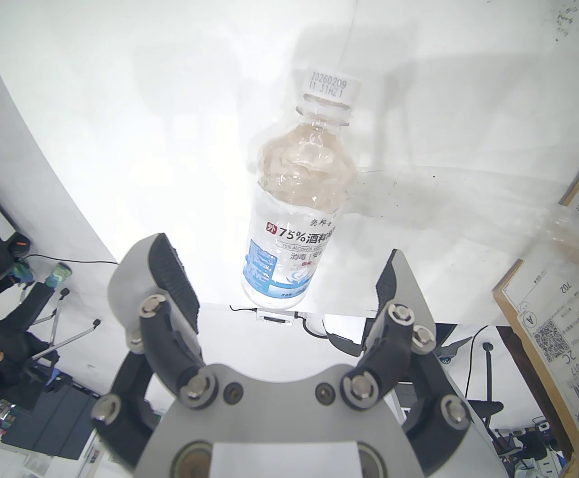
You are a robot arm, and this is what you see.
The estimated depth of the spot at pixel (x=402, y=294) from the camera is 0.09 meters.
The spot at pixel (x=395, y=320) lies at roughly 0.08 meters from the camera.
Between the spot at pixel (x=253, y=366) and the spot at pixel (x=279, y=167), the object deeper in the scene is the spot at pixel (x=253, y=366).
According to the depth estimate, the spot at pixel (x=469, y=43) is 0.11 meters from the camera.
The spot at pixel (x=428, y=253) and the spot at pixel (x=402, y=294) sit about 0.15 meters from each other.
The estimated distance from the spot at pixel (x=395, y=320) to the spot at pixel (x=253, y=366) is 2.38 meters.
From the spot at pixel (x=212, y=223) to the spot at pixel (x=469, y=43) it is 0.23 meters.
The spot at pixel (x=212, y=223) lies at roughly 0.22 meters from the camera.
